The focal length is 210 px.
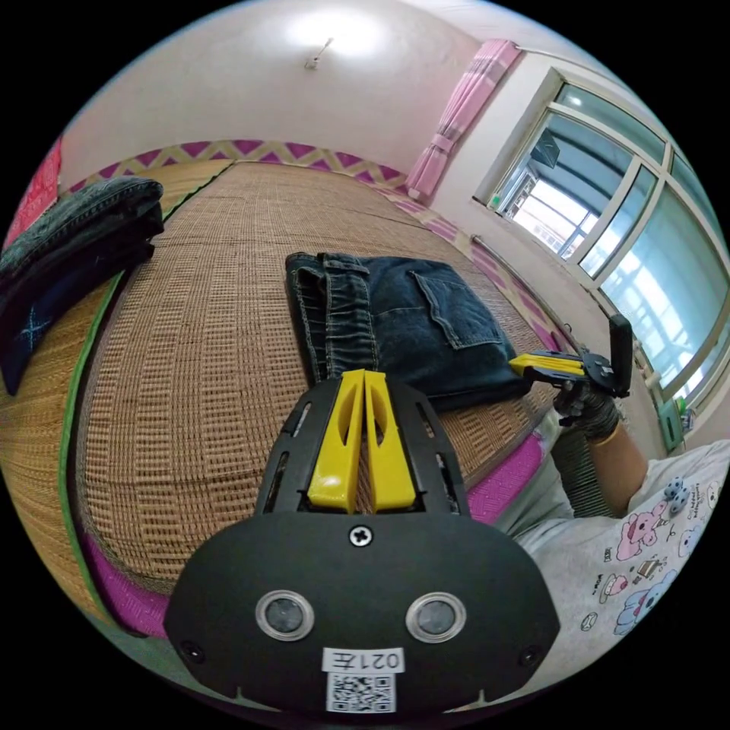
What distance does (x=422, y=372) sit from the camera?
241 mm

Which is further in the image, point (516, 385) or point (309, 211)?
point (309, 211)

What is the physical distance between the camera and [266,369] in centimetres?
20.8

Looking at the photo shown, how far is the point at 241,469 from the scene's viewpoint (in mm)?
147

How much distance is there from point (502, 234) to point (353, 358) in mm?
1637

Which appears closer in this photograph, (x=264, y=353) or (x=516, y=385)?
(x=264, y=353)

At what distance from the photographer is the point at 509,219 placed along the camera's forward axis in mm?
1095

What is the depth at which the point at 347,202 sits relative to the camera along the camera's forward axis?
707 mm

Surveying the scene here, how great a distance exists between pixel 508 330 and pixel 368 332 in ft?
1.526

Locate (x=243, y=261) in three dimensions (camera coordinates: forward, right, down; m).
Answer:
(0.291, -0.210, -0.183)

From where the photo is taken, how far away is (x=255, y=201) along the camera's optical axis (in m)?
0.464

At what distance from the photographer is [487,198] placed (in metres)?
1.190

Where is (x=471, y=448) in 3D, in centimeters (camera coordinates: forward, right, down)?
(24.4, 13.0, 9.8)

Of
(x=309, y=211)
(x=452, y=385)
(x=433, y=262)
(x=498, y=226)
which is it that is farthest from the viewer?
(x=498, y=226)

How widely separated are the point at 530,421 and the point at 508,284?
88.7cm

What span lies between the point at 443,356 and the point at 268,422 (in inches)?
8.27

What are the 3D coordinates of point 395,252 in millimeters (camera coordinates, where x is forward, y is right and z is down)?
(508, 67, -313)

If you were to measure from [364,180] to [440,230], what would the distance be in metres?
1.104

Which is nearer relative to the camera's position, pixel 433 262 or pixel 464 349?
pixel 464 349

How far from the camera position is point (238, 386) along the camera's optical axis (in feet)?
0.613

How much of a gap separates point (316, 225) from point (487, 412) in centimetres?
56.0

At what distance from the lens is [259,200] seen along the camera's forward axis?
0.481 metres

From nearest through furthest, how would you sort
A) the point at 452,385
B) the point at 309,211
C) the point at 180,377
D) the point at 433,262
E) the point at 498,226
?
1. the point at 180,377
2. the point at 452,385
3. the point at 433,262
4. the point at 309,211
5. the point at 498,226
